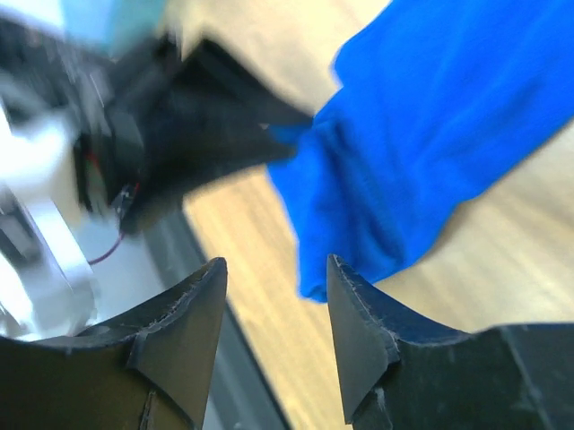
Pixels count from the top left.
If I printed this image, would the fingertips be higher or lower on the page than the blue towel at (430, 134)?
lower

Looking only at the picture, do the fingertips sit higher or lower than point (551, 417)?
higher

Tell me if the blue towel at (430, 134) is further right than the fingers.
yes

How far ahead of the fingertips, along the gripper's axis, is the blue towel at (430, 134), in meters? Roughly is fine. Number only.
0.11

